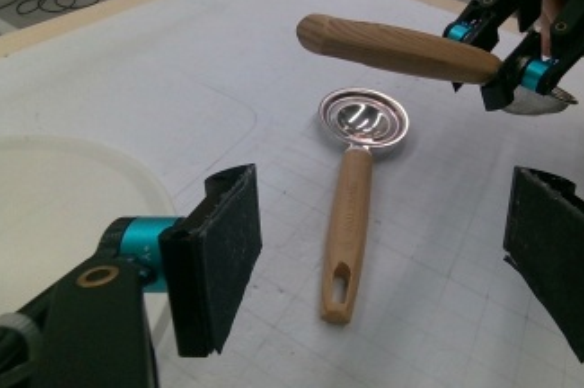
Grasp planning: width of the wooden handle @ 394,49?
Answer:
Something like 0.6 in.
Give the depth of the wooden handle @ 394,49 relative to the camera.
Answer:
The camera is 5.8 in from the wooden handle @ 394,49.
